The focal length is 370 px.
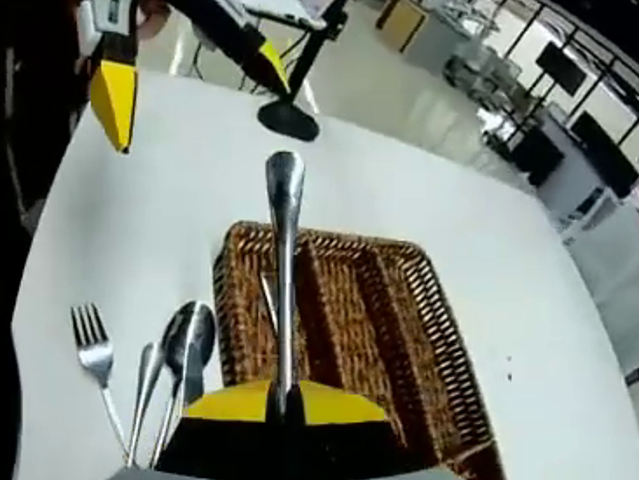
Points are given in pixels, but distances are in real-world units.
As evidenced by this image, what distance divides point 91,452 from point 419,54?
516.4 cm

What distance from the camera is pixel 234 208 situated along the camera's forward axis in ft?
1.361

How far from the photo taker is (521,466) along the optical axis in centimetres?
37.3

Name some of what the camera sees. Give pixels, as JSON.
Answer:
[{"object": "fork", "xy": [285, 229]}]

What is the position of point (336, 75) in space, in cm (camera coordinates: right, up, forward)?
(17.1, 142.7, 301.0)

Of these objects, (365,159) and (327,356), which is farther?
(365,159)

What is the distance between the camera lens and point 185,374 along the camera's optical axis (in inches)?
10.74

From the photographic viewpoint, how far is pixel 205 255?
358mm

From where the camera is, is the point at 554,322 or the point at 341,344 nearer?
the point at 341,344

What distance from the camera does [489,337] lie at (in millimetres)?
496

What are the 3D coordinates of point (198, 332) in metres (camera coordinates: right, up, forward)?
(-0.100, -0.078, 0.290)

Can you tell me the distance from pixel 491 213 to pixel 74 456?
82.8 cm

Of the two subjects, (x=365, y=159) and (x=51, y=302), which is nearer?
(x=51, y=302)

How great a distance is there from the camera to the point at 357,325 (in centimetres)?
39.1

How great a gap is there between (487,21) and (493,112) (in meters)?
1.361

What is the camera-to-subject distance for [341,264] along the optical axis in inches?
17.12

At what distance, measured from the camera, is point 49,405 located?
201 mm

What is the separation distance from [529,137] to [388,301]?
4287mm
